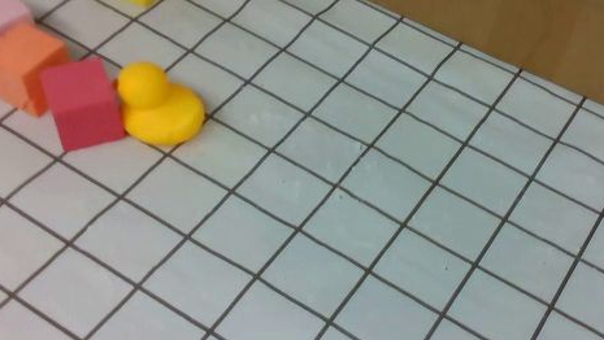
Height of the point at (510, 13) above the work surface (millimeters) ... 45
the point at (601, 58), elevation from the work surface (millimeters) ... 41
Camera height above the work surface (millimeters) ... 367
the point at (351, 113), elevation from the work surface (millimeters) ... 0
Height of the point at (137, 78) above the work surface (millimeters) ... 36
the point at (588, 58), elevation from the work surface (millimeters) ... 36
